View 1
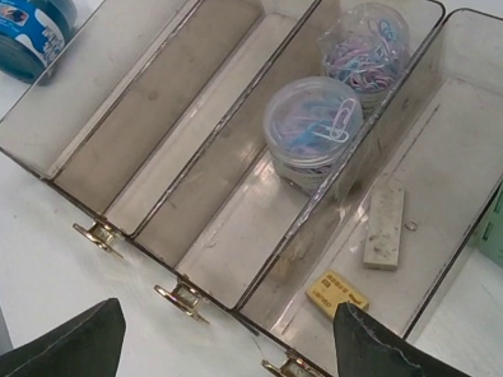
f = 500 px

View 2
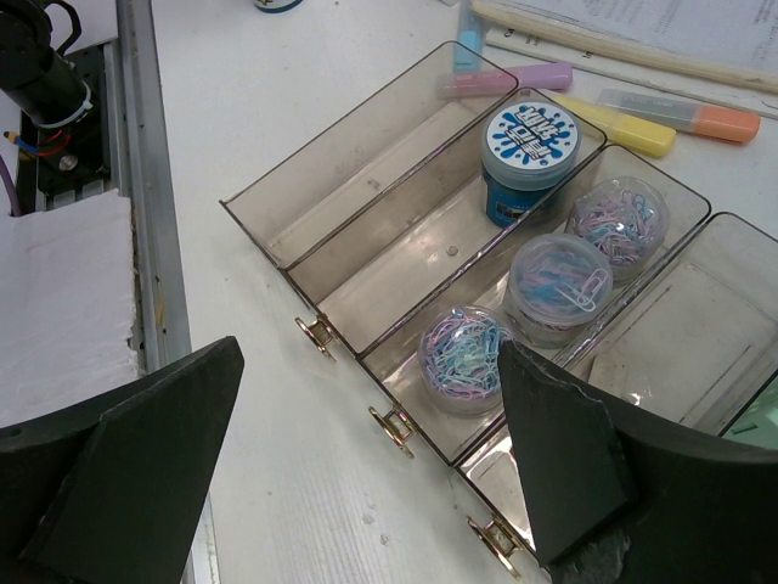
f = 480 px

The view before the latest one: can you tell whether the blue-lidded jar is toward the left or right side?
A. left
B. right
A
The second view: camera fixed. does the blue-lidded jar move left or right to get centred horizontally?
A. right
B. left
B
